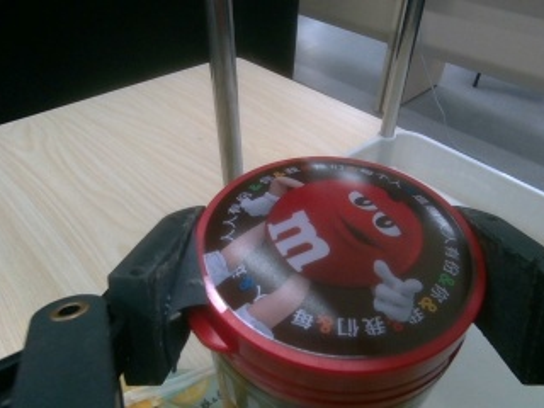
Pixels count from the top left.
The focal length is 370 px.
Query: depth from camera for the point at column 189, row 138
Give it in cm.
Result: The depth is 44 cm.
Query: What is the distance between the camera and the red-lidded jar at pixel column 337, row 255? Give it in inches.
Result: Roughly 3 in from the viewpoint.
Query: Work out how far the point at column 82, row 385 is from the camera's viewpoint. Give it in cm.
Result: Roughly 5 cm.
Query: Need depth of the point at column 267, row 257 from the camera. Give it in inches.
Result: 3 in or so.
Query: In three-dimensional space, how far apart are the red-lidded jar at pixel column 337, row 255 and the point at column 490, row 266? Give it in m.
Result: Roughly 0.03 m.
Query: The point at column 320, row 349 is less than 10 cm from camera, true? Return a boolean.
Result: True
